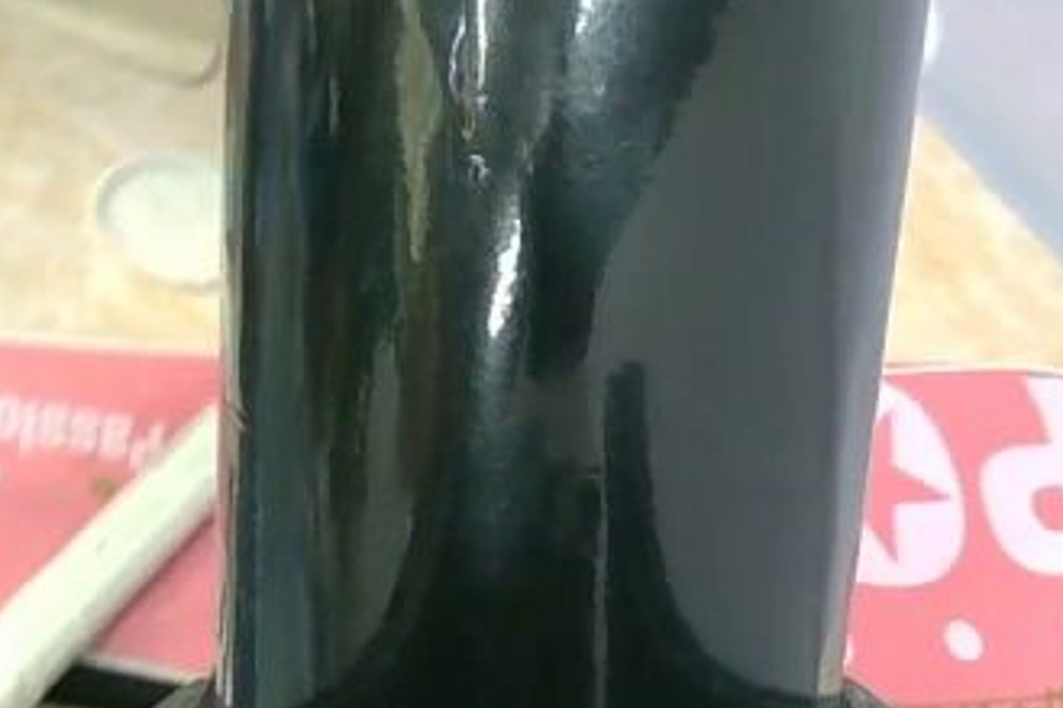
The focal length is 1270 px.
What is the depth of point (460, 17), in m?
0.090
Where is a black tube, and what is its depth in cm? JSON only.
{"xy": [579, 11], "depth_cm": 9.0}
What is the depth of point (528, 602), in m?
0.101
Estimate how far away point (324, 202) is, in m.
0.096
